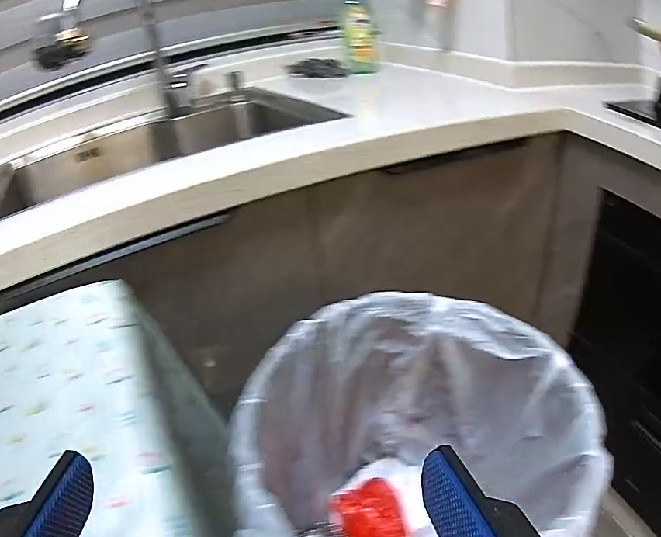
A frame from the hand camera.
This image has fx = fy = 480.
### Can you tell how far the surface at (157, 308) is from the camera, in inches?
Estimated at 22.1 in.

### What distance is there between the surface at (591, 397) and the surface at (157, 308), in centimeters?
Roughly 48.0 cm.

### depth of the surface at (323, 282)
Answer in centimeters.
Estimated at 67.1 cm.

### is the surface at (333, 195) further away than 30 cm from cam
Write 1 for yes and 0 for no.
1

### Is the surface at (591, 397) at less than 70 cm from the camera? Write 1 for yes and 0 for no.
1

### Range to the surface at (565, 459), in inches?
Estimated at 11.1 in.

